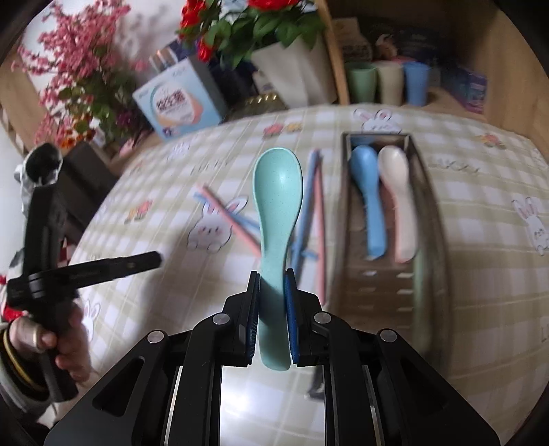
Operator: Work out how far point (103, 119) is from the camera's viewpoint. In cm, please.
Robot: 71.2 centimetres
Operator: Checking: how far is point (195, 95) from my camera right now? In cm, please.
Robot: 49.3 centimetres
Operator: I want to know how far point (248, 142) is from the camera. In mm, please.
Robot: 380 millimetres
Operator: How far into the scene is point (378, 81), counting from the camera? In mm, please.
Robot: 333 millimetres
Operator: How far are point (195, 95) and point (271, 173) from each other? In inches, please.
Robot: 20.4 inches
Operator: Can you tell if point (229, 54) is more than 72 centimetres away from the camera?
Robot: Nope
